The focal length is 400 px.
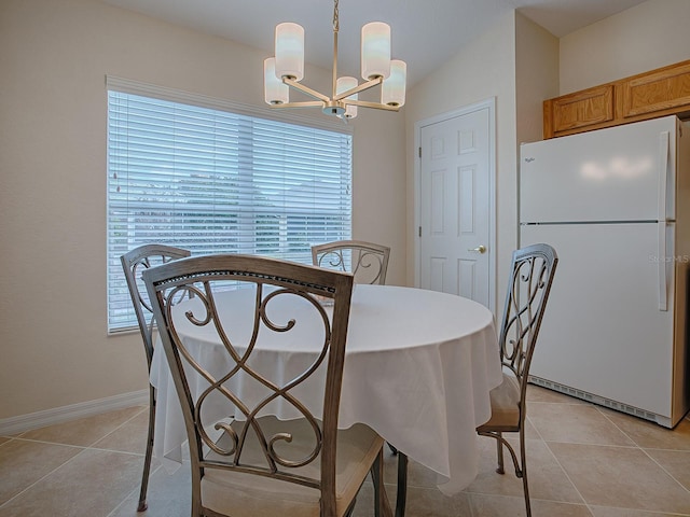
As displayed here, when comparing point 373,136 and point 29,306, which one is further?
point 373,136

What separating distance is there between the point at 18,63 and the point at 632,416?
399 cm

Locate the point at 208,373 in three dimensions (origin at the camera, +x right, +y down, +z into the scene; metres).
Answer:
(-0.36, 0.30, 1.04)

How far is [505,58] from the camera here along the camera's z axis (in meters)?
2.98

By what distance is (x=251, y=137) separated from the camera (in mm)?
3006

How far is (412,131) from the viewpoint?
12.5 feet

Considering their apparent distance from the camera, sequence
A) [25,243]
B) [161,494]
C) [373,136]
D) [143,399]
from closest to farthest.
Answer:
[161,494]
[25,243]
[143,399]
[373,136]

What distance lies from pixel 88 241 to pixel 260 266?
2062mm

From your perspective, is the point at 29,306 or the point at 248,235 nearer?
the point at 29,306

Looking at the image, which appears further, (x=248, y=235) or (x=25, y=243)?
(x=248, y=235)

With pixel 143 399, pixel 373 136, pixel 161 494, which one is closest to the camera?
pixel 161 494

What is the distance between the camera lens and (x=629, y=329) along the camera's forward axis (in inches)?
91.2

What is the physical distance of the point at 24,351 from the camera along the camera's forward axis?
217 centimetres

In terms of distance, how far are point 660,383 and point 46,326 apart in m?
3.45

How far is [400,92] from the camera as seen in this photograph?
6.07 ft

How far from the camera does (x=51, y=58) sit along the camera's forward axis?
2.20m

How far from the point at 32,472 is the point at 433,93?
3787mm

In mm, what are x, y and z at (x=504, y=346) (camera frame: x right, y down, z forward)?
(671, 371, 1671)

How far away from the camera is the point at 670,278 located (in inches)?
83.8

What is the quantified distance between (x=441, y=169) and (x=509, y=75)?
91cm

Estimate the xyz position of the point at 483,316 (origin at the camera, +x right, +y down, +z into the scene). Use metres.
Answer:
(0.48, 0.20, 1.38)

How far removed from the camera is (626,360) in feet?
7.64

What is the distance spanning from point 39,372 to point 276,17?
8.65 feet
